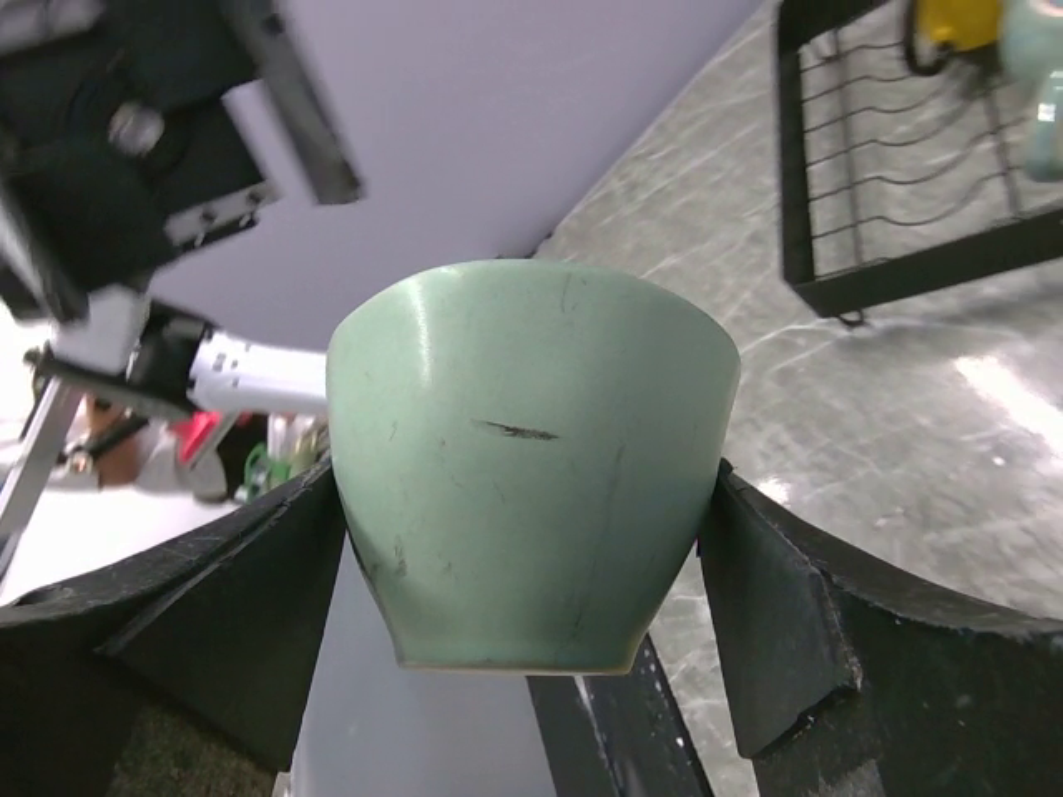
**Question:** need width of the green mug at pixel (x=529, y=410)
(in centimeters) Format: JSON
**Answer:** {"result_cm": 7.1}

**Question:** I want to know how far the dish rack is from the camera. (in centimeters) Format: JSON
**Answer:** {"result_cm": 45.2}

**Question:** From where the camera stands, is the green mug at pixel (x=529, y=410) or the blue-green mug at pixel (x=1032, y=29) closer? Format: JSON
**Answer:** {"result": "green mug"}

